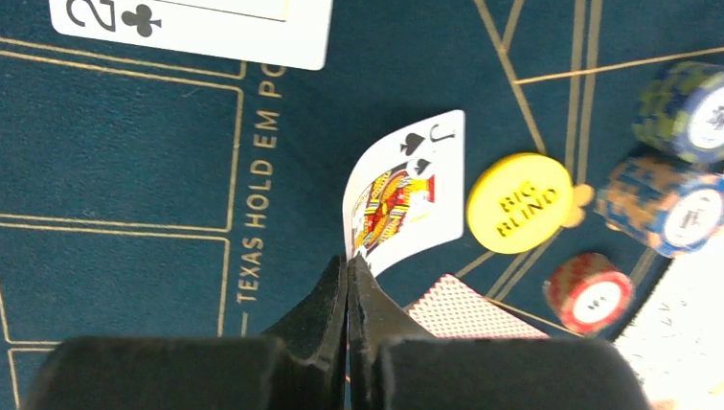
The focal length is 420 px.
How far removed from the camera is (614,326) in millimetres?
254

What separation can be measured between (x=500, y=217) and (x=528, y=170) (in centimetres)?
2.5

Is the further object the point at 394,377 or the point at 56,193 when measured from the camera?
the point at 56,193

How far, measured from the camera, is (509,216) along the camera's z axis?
19.5cm

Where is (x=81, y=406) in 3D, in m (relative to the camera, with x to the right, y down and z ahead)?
(-0.021, 0.015, 0.029)

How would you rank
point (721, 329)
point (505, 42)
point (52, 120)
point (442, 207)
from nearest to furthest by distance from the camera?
1. point (52, 120)
2. point (505, 42)
3. point (442, 207)
4. point (721, 329)

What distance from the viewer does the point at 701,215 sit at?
18.3 cm

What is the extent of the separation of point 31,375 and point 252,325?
102 millimetres

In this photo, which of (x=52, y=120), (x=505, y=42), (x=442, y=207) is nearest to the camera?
(x=52, y=120)

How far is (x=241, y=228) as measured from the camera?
17.4 cm

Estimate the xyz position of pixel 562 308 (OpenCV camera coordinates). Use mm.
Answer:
(104, 54, 215)

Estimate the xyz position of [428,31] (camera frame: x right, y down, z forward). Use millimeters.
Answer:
(25, -65, 157)

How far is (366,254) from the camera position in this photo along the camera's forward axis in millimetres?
177

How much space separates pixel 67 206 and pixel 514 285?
21.1cm

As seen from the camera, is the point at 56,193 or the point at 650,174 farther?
the point at 650,174

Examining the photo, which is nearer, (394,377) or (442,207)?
(394,377)

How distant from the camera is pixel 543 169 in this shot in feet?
0.620

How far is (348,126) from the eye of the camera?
6.53 inches

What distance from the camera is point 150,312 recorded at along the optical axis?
18.1cm

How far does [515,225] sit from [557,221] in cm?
2.3

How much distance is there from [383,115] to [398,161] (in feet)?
0.064

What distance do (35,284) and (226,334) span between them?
0.081 m

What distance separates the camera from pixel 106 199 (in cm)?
15.6
